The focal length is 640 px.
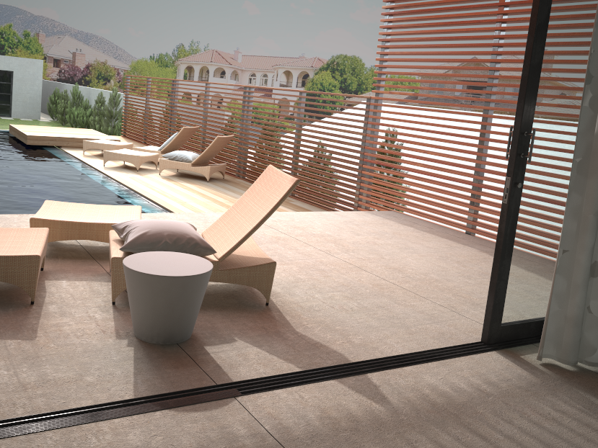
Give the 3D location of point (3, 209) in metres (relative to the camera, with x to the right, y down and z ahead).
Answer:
(-3.42, -0.16, 7.29)

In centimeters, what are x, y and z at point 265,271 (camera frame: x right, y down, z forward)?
(-21, 30, 404)

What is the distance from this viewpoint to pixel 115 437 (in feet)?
7.88

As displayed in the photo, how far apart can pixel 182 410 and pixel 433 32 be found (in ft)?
20.3

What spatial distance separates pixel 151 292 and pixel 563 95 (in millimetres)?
2576

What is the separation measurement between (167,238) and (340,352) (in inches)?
49.4

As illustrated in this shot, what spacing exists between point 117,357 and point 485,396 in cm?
177

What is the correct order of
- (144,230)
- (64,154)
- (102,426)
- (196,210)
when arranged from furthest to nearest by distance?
(64,154) → (196,210) → (144,230) → (102,426)

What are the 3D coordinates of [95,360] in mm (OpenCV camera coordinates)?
(-969, 649, 3055)

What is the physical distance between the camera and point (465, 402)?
3.03 metres

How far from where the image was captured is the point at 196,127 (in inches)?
501

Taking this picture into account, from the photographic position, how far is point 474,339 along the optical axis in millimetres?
3927

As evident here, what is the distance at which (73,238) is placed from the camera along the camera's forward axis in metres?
4.57

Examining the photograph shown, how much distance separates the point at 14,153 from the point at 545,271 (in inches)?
423

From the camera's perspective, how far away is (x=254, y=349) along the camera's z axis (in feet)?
11.1

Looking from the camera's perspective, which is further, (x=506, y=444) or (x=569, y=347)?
(x=569, y=347)

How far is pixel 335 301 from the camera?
14.3 feet

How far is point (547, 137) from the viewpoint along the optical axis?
12.2 feet

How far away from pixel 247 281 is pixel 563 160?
6.71 ft

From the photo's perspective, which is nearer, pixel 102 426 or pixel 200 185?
pixel 102 426

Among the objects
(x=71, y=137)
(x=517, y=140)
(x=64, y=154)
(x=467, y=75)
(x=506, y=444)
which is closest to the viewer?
(x=506, y=444)

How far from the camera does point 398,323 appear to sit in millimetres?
4066

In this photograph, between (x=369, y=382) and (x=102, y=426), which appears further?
(x=369, y=382)
